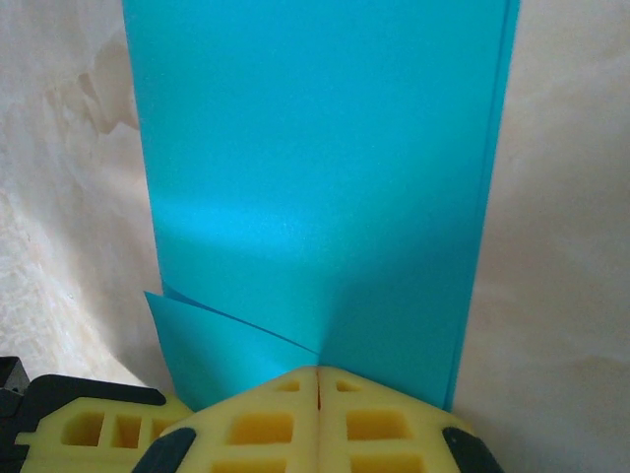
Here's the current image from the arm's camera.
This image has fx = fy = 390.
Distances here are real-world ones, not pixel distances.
distance from the spot at (19, 453) to the spot at (541, 18)? Answer in a sentence.
Answer:
The 3D distance between the spot at (19, 453) and the spot at (541, 18) comes to 144 millimetres.
Please compute the straight-line distance between the spot at (392, 84) and the spot at (509, 337). Answer in a sentence.
Answer:
The straight-line distance between the spot at (392, 84) and the spot at (509, 337) is 46 millimetres.
What depth would a depth sensor at the camera report for the spot at (93, 247)? Answer in a sentence.
Answer:
The camera is separated from the spot at (93, 247) by 168 millimetres.
The spot at (94, 436) from the spot at (93, 247), distance? Answer in a sentence.
Answer:
Between the spot at (94, 436) and the spot at (93, 247), the distance is 80 millimetres.
Which of the spot at (541, 18) and the spot at (94, 436) is at the front, depth-wise? Answer in a sentence.
Answer:
Comparing the spot at (541, 18) and the spot at (94, 436), the smaller distance from the camera belongs to the spot at (541, 18).
Distance from camera to the spot at (392, 84): does it exceed 50 millimetres?
Answer:
yes
Judging by depth only, is the spot at (433, 430) nearer to the viewer than the spot at (19, 453)?
Answer:
yes
In this photo, does the spot at (509, 337) lie less than 100 millimetres from the point the shot was taken from?
Answer:
yes
